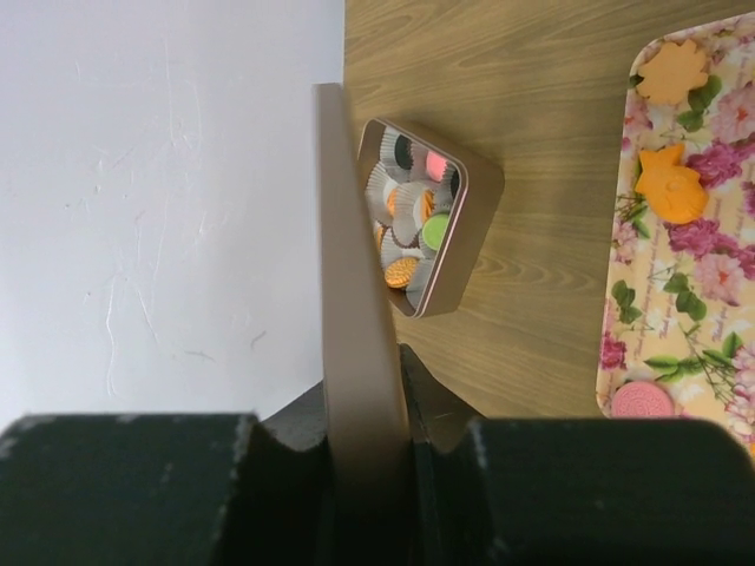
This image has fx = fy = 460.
> Considering only horizontal position, should the tray at (680, 289) be moved right or left to be centred in the frame?
left
> Quick one: is the gripper right or left of the brown box at (480, 177) in the frame?
left
> can you tell me if the tray at (680, 289) is down or up from the brown box at (480, 177) in the picture?
down
